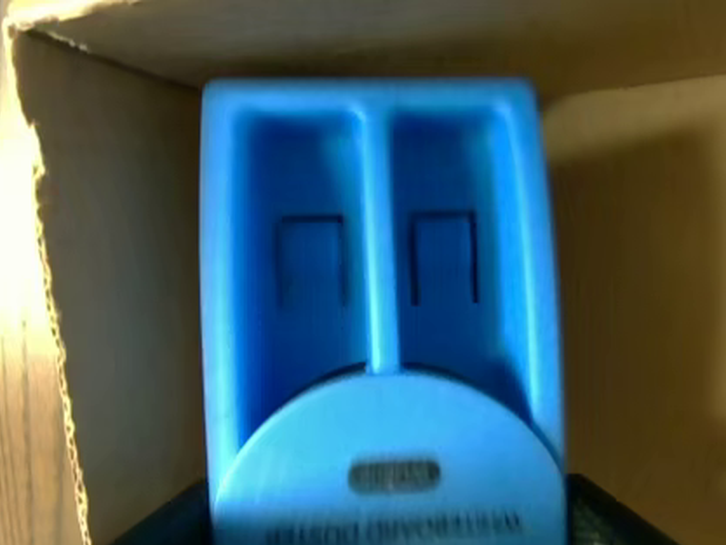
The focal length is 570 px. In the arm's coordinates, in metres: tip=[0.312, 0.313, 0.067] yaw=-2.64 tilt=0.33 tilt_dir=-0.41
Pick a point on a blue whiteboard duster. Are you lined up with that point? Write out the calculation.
Blue whiteboard duster: at (383, 401)
Going straight down, the gripper lands at: (387, 518)
Error right in the image ≈ 0.002 m
Error up in the image ≈ 0.024 m
Image right, in the arm's axes = (cos(yaw), sin(yaw)) = (cos(-2.64), sin(-2.64)) = (-0.877, -0.481)
Image up, in the arm's axes = (-sin(yaw), cos(yaw)) = (0.481, -0.877)
Move = error right × image right + error up × image up = 0.002 × (-0.877, -0.481) + 0.024 × (0.481, -0.877) = (0.010, -0.022) m
Goal = tip + move = (0.312, 0.313) + (0.010, -0.022) = (0.322, 0.291) m
Distance to move = √(0.010² + (-0.022)²) = 0.024 m
Lined up (within 0.02 m)? 0.024 ≥ 0.02, so no
